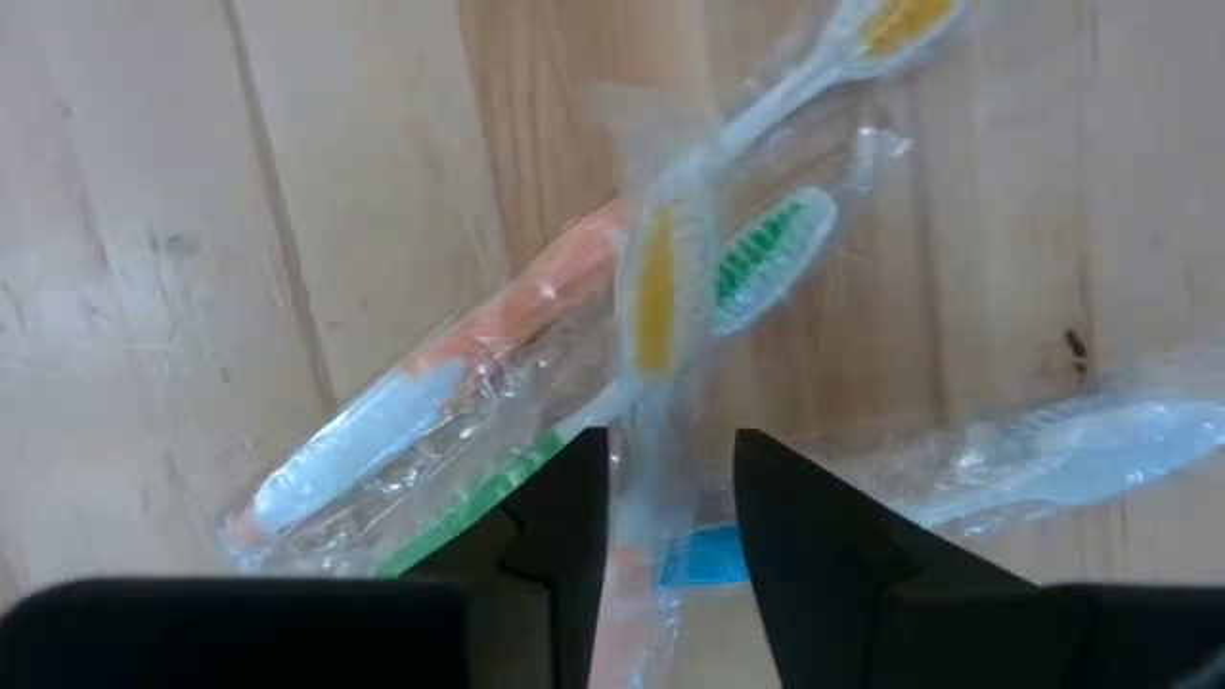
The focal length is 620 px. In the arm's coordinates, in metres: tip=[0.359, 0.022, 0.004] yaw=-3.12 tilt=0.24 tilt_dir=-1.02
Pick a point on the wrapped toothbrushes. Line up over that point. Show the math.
Wrapped toothbrushes: at (651, 328)
Going straight down, the gripper lands at: (674, 433)
Error right in the picture ≈ -0.005 m
Error up in the picture ≈ 0.021 m
Picture right, in the arm's axes = (cos(yaw), sin(yaw)) = (cos(-3.12), sin(-3.12)) = (-1.000, -0.022)
Picture up, in the arm's axes = (-sin(yaw), cos(yaw)) = (0.022, -1.000)
Move = error right × picture right + error up × picture up = -0.005 × (-1.000, -0.022) + 0.021 × (0.022, -1.000) = (0.005, -0.021) m
New position = tip + move = (0.359, 0.022) + (0.005, -0.021) = (0.364, 0.001) m
Distance to move = √(0.005² + (-0.021)²) = 0.022 m
Lined up already (within 0.02 m)? 0.022 ≥ 0.02, so no
